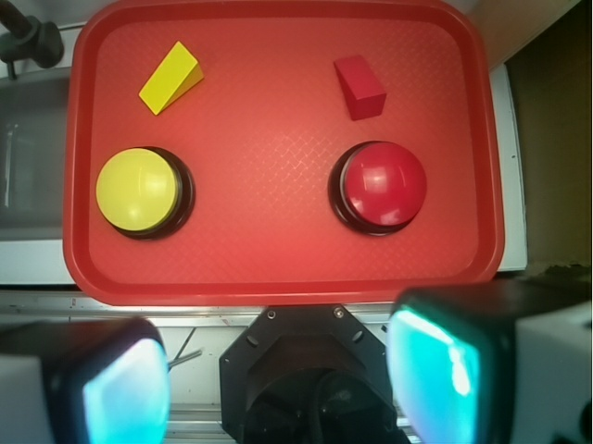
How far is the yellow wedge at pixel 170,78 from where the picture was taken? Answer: 0.284m
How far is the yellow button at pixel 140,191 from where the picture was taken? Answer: 0.260m
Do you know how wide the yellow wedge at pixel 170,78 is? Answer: 0.034m
